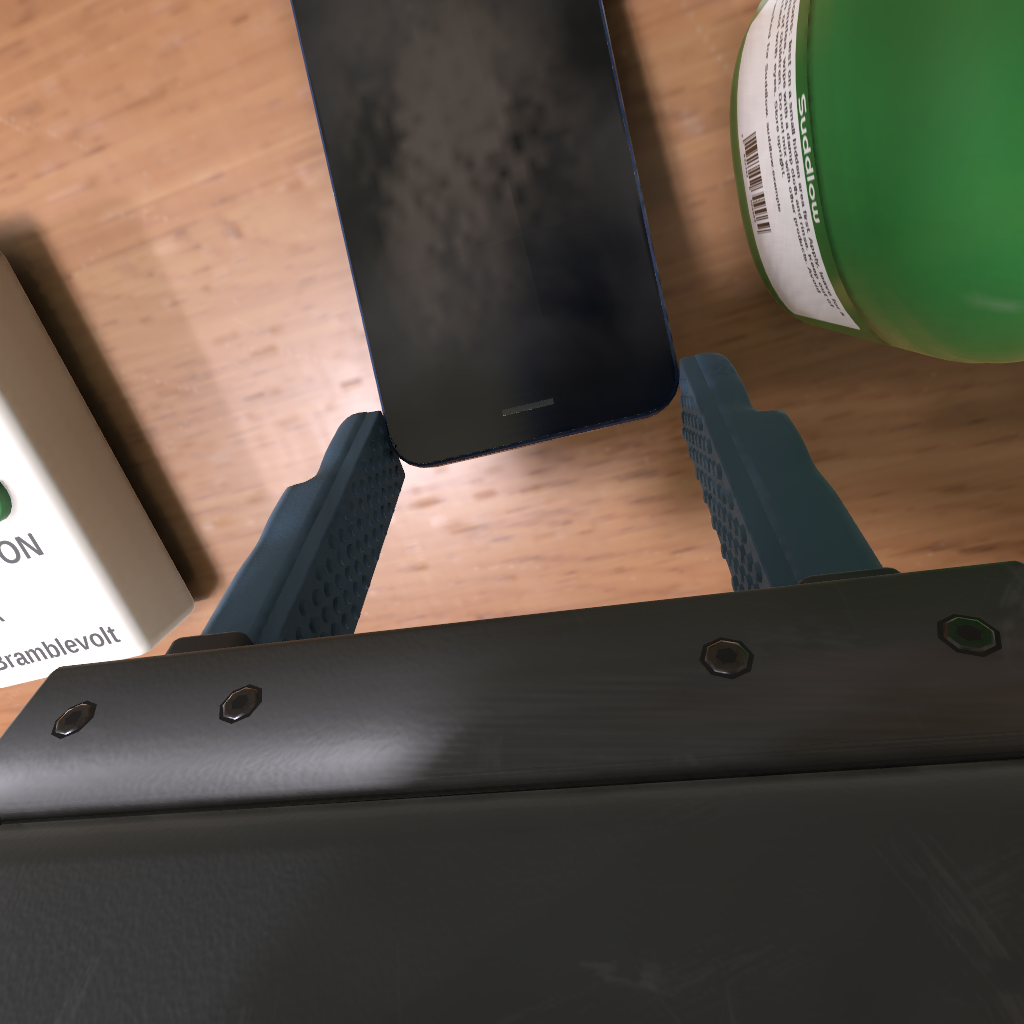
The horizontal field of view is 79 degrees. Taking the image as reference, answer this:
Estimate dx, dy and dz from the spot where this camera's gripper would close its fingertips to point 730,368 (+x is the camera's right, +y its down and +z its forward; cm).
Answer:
(4.1, -0.8, -2.1)

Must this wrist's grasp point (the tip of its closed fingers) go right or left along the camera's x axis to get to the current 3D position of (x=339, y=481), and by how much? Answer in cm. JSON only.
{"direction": "left", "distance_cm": 4.0}

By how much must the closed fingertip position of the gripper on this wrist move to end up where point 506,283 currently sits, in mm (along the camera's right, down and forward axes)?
(-6, -30, -8)

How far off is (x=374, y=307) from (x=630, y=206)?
0.063 m

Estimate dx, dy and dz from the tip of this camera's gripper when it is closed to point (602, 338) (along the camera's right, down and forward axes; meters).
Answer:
(0.016, -0.017, -0.011)

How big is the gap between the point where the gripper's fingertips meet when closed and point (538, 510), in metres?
0.060

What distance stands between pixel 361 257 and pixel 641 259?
6.5 centimetres

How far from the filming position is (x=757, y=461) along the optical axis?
10.2 centimetres

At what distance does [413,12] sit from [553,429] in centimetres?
10.0

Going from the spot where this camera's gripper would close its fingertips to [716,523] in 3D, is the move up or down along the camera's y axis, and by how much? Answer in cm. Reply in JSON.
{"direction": "down", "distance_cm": 2.4}

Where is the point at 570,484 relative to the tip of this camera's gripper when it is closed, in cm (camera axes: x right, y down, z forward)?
(1.4, 1.3, 5.1)

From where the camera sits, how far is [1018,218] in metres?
0.075

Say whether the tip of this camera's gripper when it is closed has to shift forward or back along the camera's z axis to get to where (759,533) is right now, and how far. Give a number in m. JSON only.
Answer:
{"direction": "back", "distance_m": 0.061}

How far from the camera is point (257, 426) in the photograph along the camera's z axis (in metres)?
0.206

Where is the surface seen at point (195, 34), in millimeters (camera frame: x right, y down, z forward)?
(-84, -127, 166)

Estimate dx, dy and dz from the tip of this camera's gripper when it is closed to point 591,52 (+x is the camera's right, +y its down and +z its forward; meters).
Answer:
(0.013, -0.079, -0.014)

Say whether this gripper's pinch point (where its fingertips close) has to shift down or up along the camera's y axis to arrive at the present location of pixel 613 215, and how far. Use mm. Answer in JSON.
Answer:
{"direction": "up", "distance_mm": 44}

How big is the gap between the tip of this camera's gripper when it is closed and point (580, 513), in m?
0.062

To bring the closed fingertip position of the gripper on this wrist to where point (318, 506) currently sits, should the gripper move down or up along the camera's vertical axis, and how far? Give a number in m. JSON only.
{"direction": "down", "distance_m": 0.021}

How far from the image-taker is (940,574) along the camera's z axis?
6.1 cm
